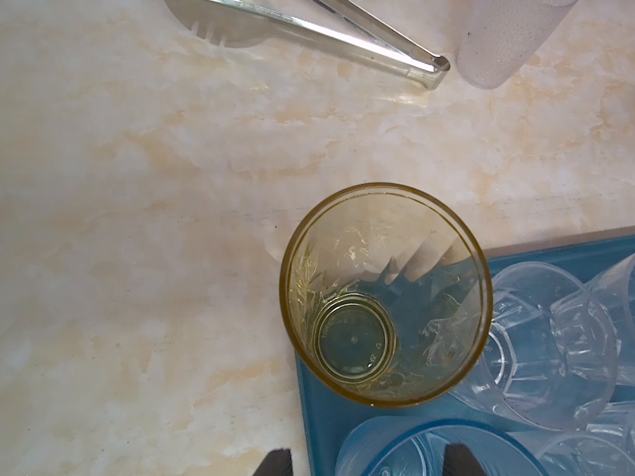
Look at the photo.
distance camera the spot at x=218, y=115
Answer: About 326 mm from the camera.
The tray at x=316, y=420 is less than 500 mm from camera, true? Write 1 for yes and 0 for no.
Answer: 1
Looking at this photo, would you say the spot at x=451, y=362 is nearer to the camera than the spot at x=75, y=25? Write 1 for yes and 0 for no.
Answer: 1
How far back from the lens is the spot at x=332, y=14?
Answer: 365 mm.
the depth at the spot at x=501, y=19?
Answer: Close to 293 mm.
